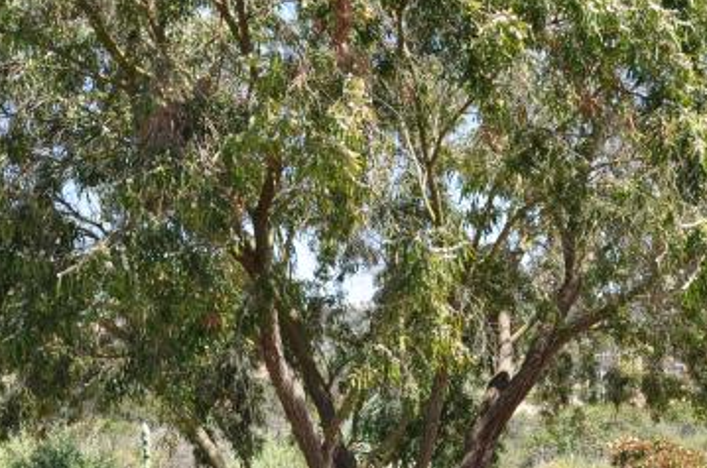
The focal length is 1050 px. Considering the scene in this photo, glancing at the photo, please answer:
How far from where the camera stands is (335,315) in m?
8.51

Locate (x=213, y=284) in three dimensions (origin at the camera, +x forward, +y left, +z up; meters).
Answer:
(5.69, 0.74, -0.26)

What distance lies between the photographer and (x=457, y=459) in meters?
9.66

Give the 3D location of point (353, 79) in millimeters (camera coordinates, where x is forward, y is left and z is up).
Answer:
(5818, 0, 862)

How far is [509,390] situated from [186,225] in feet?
12.4

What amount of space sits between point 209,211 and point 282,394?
8.78 feet

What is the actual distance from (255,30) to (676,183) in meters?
2.93

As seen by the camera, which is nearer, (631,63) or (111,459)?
(631,63)

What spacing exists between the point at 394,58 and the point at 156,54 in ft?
5.30

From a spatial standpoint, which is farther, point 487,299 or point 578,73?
point 487,299

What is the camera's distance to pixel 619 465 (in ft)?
44.6

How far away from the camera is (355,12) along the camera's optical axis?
679 centimetres

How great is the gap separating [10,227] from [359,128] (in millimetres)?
1949

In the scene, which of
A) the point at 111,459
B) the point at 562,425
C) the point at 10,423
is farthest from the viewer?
the point at 562,425

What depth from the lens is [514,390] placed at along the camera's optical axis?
8.37 m

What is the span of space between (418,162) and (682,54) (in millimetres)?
2019

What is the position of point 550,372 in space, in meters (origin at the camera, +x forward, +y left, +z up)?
(10.67, -1.99, -1.39)

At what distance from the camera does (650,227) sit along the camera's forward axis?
20.0ft

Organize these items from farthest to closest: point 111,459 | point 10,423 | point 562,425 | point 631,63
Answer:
point 562,425, point 111,459, point 10,423, point 631,63

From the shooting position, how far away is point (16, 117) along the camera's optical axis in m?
6.80

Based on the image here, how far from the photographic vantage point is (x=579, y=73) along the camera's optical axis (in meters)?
6.34

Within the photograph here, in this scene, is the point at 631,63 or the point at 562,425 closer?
the point at 631,63

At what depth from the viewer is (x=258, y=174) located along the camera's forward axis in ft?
18.6
